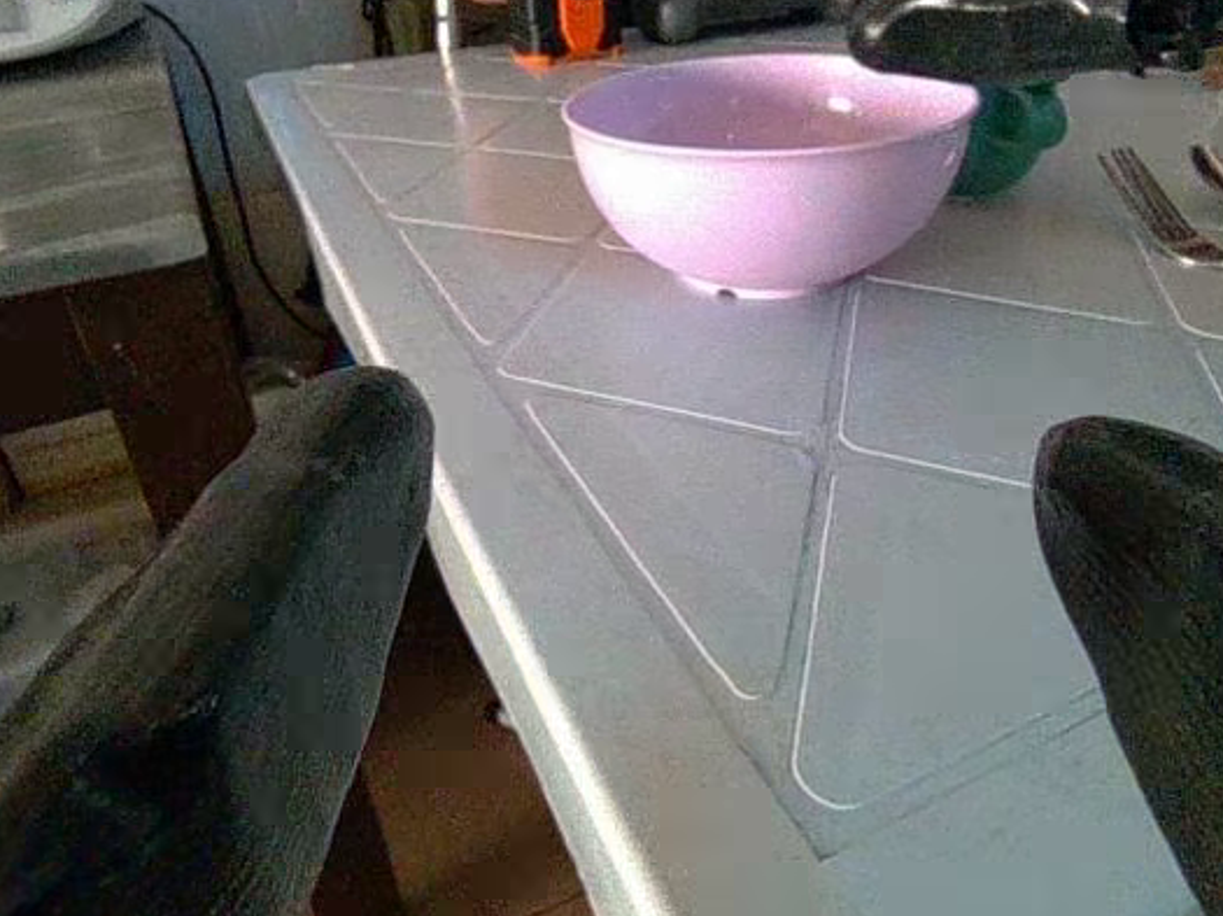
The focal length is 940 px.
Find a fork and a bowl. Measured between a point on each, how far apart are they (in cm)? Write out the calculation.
Fork: pixel (1121, 166), depth: about 43.5 cm
Bowl: pixel (765, 178), depth: about 26.9 cm
Difference across the image: about 18.9 cm
Depth difference = 43.5 - 26.9 = 16.6 cm
Total distance = sqrt(difference across the image^2 + depth difference^2) = sqrt(18.9^2 + 16.6^2) = 25.2 cm
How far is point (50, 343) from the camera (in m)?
0.425
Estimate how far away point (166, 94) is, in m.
0.627
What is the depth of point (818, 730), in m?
0.172
